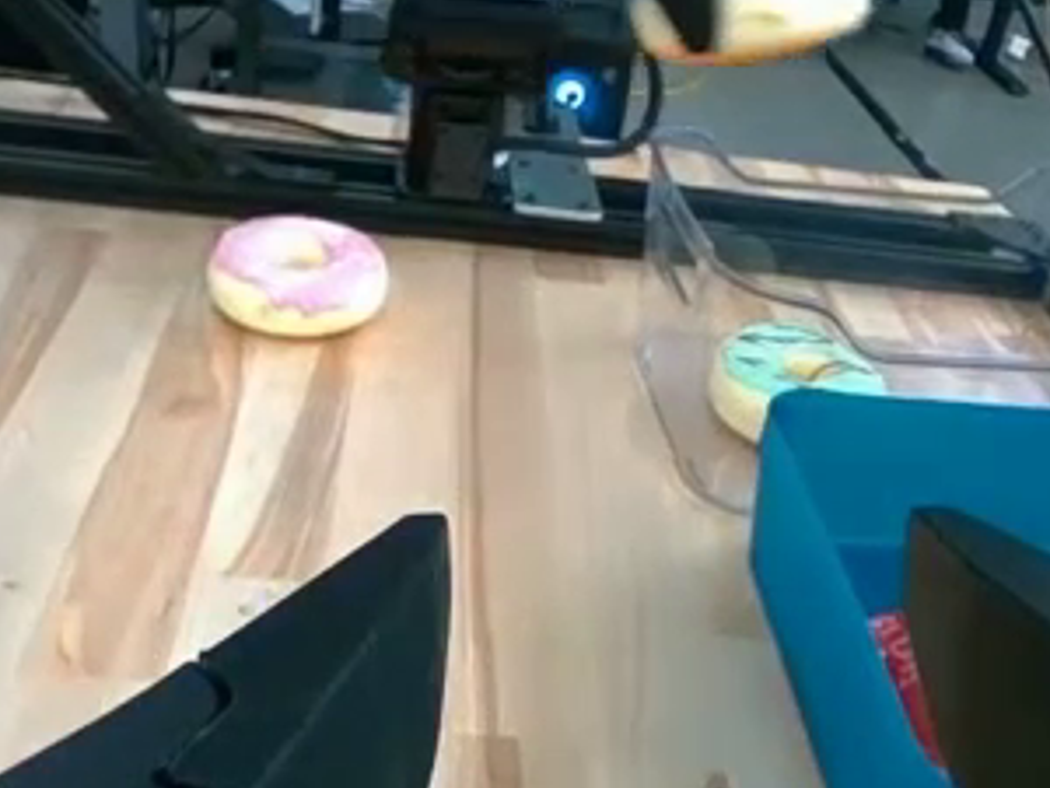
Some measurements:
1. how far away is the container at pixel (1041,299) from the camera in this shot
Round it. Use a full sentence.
From the lens, the container at pixel (1041,299) is about 70 centimeters away.
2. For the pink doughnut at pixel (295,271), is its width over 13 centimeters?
Nope
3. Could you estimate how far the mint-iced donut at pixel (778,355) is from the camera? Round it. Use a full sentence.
The mint-iced donut at pixel (778,355) lies at roughly 52 centimeters from the camera.
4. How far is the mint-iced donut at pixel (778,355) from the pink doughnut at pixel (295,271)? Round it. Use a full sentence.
The estimated distance from the pink doughnut at pixel (295,271) to the mint-iced donut at pixel (778,355) is 23 centimeters.
